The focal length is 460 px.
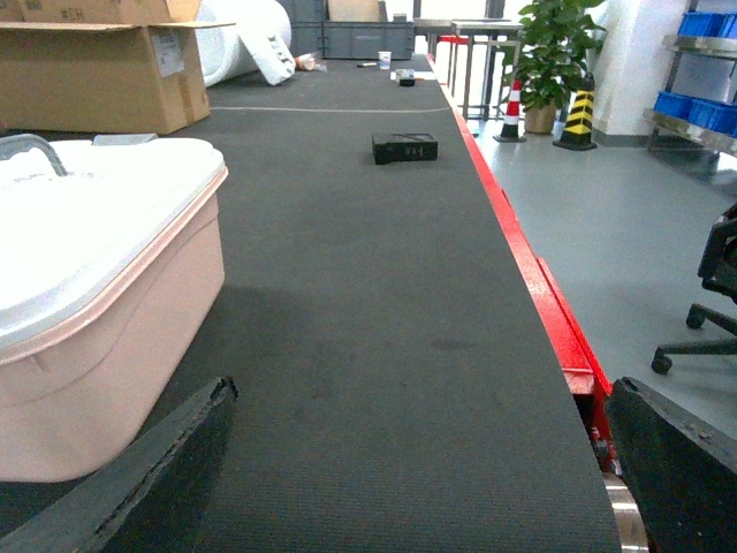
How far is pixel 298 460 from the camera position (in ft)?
1.107

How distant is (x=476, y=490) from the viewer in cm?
31.8

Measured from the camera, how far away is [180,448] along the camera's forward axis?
8.0 centimetres

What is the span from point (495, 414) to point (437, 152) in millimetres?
724

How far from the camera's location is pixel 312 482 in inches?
12.75

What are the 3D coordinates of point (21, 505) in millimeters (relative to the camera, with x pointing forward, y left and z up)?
(308, 239, -146)

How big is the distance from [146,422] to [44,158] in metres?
0.236

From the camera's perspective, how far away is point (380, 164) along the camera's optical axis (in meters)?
0.963

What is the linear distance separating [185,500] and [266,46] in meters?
2.093

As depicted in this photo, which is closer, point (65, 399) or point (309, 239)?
point (65, 399)

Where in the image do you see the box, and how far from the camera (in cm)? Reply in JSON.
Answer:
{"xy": [103, 300], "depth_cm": 26.0}

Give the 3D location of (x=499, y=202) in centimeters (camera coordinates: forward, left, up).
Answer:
(78.2, -20.8, 14.6)

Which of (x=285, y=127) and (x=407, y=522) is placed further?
(x=285, y=127)

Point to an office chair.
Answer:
(722,260)

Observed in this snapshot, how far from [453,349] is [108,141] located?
412mm

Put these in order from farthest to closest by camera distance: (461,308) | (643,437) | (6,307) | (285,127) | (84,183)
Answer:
(285,127)
(461,308)
(84,183)
(6,307)
(643,437)

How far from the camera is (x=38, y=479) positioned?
0.300 meters

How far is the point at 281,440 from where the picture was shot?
352 millimetres

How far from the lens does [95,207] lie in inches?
12.88
